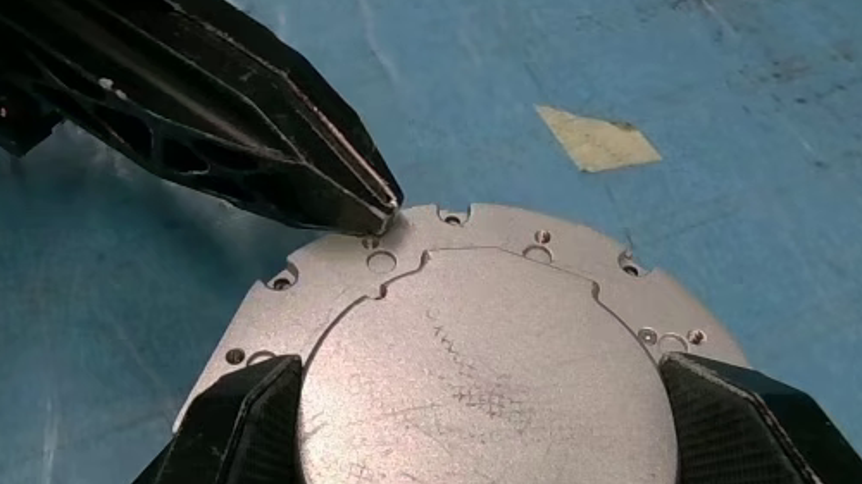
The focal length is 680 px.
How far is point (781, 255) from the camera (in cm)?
17.1
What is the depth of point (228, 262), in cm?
15.7
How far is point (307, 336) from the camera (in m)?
0.111
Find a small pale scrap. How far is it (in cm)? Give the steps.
Pixel: (597, 143)
Edges: (556, 136), (659, 159)
Apparent size = √((659 − 556)² + (159 − 136)²) = 106 px
Actual size ≈ 2.9 cm
Distance from the camera = focal length × actual size / apparent size = 680 × 2.9 / 106 = 18.6 cm
